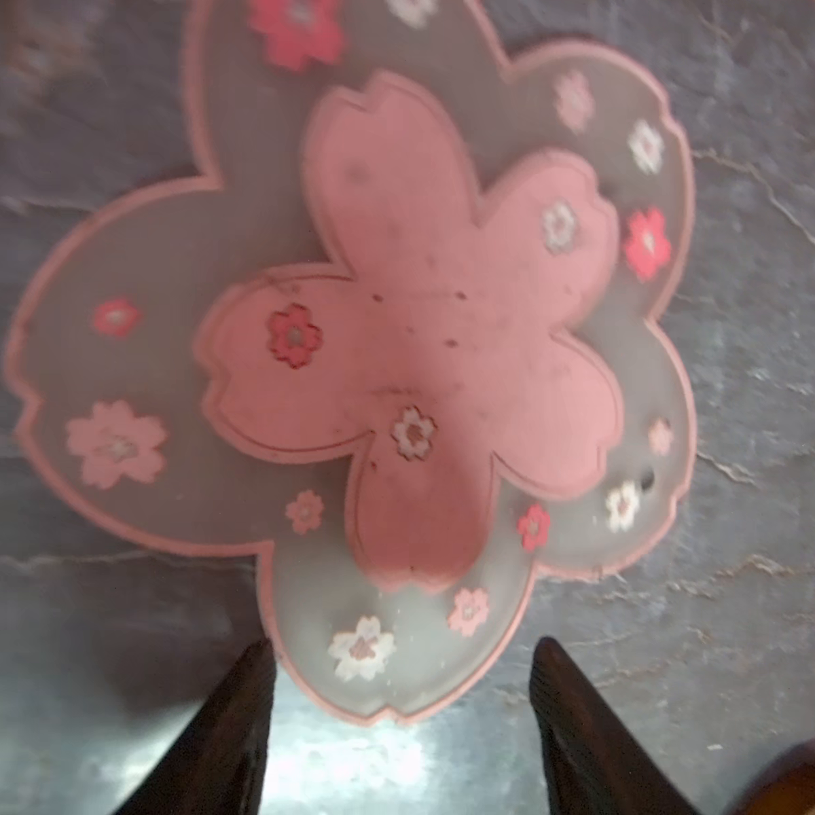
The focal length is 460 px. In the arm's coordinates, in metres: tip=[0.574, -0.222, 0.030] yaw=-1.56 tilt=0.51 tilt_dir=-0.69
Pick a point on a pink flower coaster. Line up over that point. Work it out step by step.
Pink flower coaster: pixel (405, 337)
Spot straight below the gripper: (388, 634)
Offset right in the image ≈ 0.004 m
Offset up in the image ≈ 0.063 m
Image right, in the arm's axes = (cos(yaw), sin(yaw)) = (cos(-1.56), sin(-1.56)) = (0.011, -1.000)
Image up, in the arm's axes = (-sin(yaw), cos(yaw)) = (1.000, 0.011)
Move = offset right × image right + offset up × image up = 0.004 × (0.011, -1.000) + 0.063 × (1.000, 0.011) = (0.063, -0.003) m
Goal = tip + move = (0.574, -0.222) + (0.063, -0.003) = (0.637, -0.225) m
Distance to move = √(0.063² + (-0.003)²) = 0.063 m
Lined up already (within 0.02 m)? 0.063 ≥ 0.02, so no
